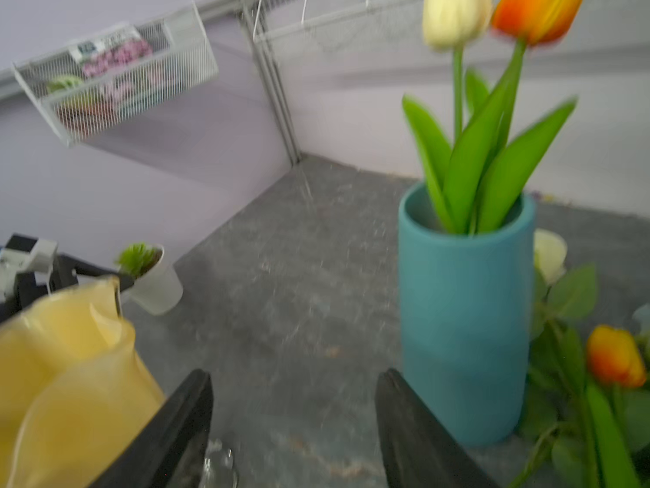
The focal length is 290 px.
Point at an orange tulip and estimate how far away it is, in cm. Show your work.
Position in the image: (614, 360)
Endpoints: (612, 383), (621, 329)
Apparent size = sqrt((621 - 612)^2 + (383 - 329)^2) = 55 px
Real size ≈ 4.2 cm
Distance = focal length * real size / apparent size = 290 * 4.2 / 55 = 22.1 cm
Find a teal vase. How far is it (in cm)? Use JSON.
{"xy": [466, 279], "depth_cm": 15.8}
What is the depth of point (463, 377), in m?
0.19
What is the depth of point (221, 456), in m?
0.32
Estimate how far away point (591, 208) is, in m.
0.41
